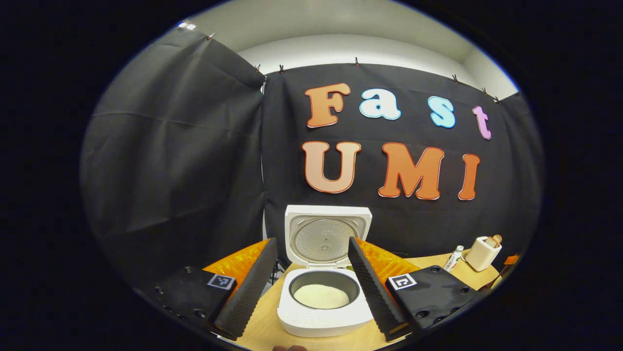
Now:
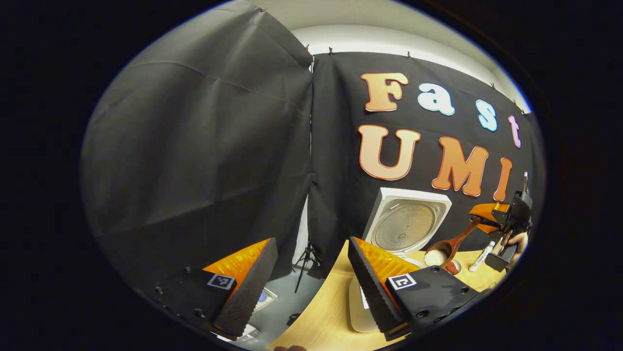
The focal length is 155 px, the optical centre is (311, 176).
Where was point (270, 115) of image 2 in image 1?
[213, 144]
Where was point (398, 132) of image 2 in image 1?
[338, 146]
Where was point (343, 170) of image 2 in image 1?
[295, 186]
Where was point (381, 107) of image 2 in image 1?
[322, 123]
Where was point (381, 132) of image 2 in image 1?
[322, 147]
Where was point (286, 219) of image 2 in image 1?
[243, 234]
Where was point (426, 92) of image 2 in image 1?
[369, 99]
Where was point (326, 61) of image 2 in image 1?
[276, 79]
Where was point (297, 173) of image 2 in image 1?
[249, 192]
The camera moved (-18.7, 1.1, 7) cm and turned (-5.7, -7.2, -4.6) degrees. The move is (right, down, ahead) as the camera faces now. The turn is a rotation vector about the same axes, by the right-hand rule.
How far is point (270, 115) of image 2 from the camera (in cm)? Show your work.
In image 1: (213, 144)
Lens distortion: too large to triangulate
Depth: about 53.7 cm
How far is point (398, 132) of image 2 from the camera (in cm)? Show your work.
In image 1: (338, 146)
Lens distortion: too large to triangulate
Depth: about 69.7 cm
